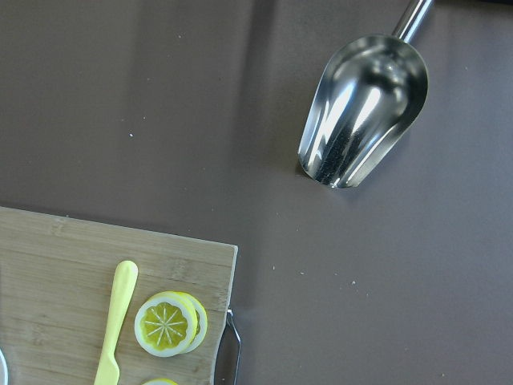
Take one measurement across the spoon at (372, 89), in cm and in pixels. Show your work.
Actual size ≈ 9.7 cm
Opposite edges: (325, 70), (420, 109)
Size in the image = sqrt((420 - 325)^2 + (109 - 70)^2) = 103 px
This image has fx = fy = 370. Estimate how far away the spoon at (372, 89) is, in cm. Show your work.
Distance from the camera = focal length * actual size / size in the image = 370 * 9.7 / 103 = 34.8 cm
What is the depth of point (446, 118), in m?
0.379
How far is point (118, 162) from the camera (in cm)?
39.8
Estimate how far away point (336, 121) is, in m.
0.360
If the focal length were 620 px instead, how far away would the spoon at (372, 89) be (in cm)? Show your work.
Distance from the camera = focal length * actual size / size in the image = 620 * 9.7 / 103 = 58.4 cm
